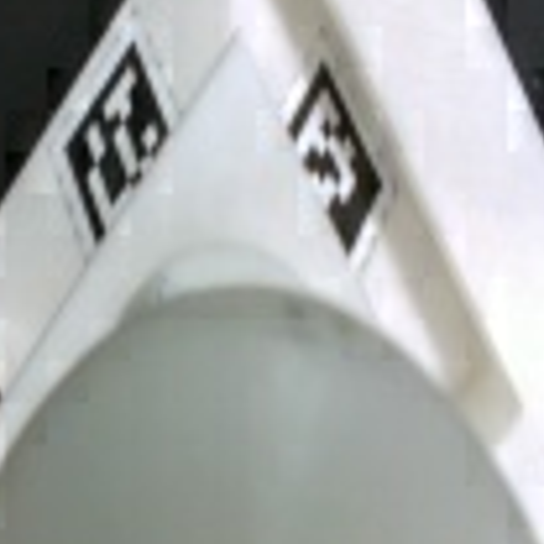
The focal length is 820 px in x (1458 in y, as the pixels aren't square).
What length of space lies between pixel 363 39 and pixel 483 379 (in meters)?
0.051

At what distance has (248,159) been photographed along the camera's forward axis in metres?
0.128

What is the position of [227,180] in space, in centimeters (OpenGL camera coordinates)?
(-0.7, 0.8, -12.8)

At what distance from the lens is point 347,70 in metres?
0.178

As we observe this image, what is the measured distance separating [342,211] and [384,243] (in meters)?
0.010

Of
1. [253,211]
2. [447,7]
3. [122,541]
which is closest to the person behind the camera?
[122,541]

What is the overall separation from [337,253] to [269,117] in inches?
0.64

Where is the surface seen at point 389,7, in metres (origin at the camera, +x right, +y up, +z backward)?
(0.022, 0.027, -0.158)

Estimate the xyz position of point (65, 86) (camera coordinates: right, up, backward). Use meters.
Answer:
(-0.047, 0.024, -0.184)

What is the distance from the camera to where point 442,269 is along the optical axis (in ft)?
0.601

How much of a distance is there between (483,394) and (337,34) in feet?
0.172

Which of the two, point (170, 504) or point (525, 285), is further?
point (525, 285)

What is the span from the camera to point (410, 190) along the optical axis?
0.598 ft

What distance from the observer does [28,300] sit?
0.177 metres

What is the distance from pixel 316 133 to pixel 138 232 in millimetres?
59

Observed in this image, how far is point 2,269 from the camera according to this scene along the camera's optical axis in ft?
0.582

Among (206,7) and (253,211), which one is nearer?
(253,211)

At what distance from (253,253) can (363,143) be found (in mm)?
57

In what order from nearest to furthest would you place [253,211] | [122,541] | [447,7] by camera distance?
[122,541]
[253,211]
[447,7]

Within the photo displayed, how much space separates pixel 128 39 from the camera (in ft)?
0.571

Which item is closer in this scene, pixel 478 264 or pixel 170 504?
pixel 170 504

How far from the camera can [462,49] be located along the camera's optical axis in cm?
16.1

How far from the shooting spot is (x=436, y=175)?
164 millimetres
